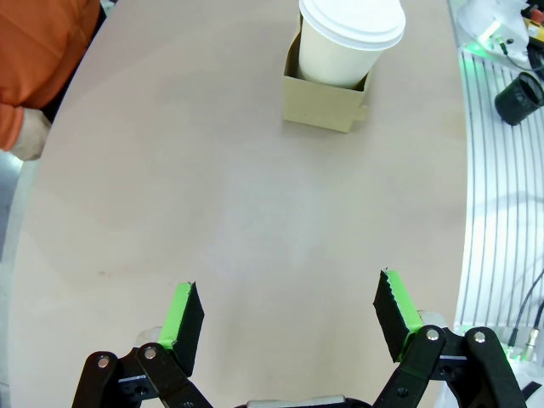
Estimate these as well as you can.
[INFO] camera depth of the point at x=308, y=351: 31.4 cm.
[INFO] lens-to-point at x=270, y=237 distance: 34.1 cm.
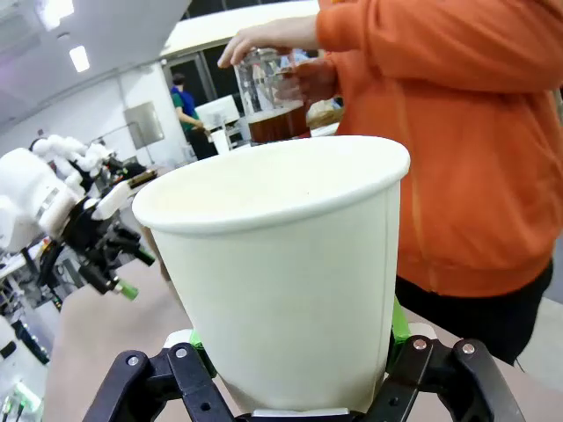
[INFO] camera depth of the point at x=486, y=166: 30.2 cm.
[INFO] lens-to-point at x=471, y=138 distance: 30.7 cm.
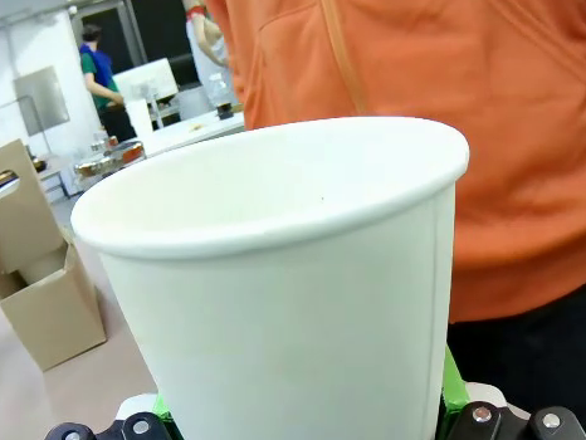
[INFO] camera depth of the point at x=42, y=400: 36.5 cm.
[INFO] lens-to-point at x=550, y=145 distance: 25.0 cm.
